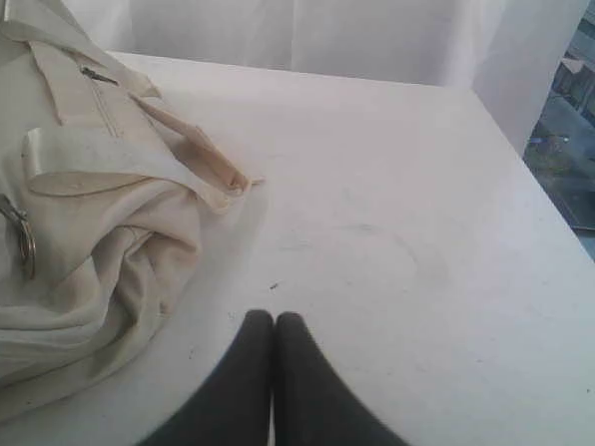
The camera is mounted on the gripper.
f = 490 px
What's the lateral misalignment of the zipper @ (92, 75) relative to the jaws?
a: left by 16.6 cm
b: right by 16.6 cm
a

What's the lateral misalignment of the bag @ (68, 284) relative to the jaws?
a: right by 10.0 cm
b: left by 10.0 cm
b

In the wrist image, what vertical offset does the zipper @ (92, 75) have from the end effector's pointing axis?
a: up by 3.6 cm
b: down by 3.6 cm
a

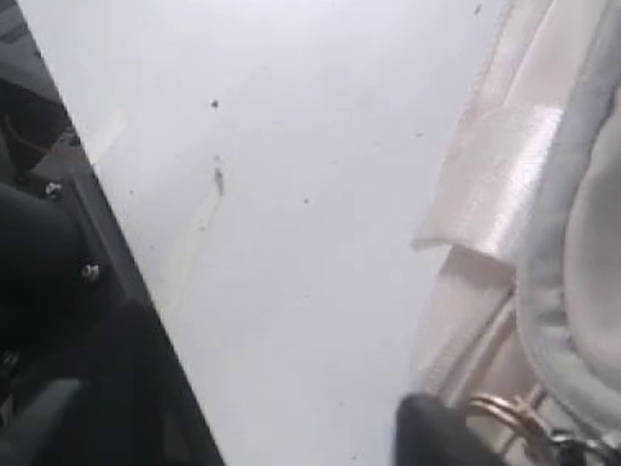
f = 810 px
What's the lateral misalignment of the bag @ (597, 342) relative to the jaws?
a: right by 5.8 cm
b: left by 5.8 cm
a

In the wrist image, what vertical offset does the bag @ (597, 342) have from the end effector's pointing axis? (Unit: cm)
up by 1.0 cm

